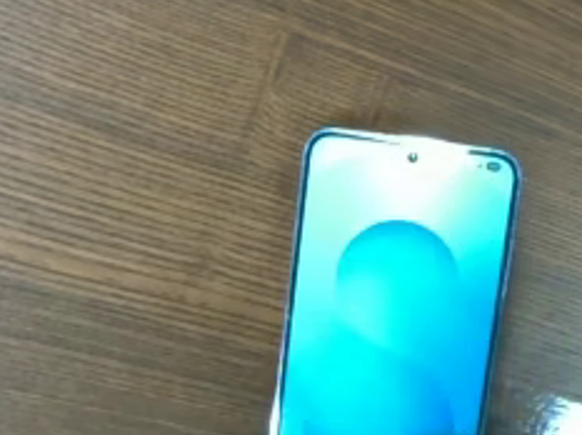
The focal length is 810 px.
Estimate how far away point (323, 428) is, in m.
0.268
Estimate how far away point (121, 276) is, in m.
0.255
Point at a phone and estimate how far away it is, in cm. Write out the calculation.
Pixel: (405, 198)
Endpoints: (284, 338), (490, 366)
Size in the image = sqrt((490 - 284)^2 + (366 - 338)^2) = 208 px
Physical size: about 6.8 cm
Depth = focal length * physical size / size in the image = 810 * 6.8 / 208 = 26.5 cm
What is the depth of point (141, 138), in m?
0.251
